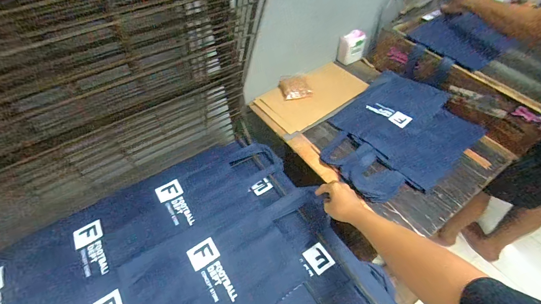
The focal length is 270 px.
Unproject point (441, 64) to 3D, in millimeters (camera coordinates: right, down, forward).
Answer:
(558, -285, 876)

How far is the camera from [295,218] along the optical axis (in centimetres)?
66.8

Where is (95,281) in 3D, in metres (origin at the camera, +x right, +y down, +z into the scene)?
(-0.380, 0.281, 0.584)

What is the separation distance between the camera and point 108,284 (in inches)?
22.81

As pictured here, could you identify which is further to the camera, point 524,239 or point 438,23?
point 524,239

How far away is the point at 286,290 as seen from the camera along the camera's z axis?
1.893ft

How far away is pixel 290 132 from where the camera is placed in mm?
900

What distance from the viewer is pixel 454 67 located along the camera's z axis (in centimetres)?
85.2

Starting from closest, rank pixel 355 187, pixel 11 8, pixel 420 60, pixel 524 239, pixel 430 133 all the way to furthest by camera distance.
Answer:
pixel 11 8 → pixel 355 187 → pixel 430 133 → pixel 420 60 → pixel 524 239

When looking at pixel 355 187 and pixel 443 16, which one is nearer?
pixel 355 187

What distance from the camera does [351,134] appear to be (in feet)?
2.883

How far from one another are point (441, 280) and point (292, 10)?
101.4 cm

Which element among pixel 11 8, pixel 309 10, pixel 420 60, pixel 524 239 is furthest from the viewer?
pixel 524 239

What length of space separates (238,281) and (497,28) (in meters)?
1.152

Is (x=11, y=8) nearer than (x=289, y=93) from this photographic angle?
Yes

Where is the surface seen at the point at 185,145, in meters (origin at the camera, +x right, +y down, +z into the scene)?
(-0.254, -0.019, 0.805)

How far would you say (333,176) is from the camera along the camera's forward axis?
77.9cm

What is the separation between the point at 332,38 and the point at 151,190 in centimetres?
90.1

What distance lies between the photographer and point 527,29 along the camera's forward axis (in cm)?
79.4

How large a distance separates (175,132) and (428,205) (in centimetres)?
72.9

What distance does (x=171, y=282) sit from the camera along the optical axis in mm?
583

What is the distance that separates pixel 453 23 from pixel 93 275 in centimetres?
147.2

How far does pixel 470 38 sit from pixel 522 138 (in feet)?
1.544
